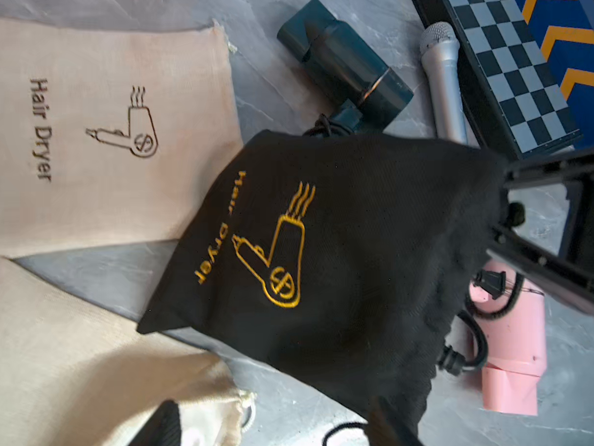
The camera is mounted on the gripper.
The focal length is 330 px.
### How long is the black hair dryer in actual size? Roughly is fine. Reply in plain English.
Approximately 15 cm.

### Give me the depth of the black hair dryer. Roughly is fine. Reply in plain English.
I'd say 35 cm.

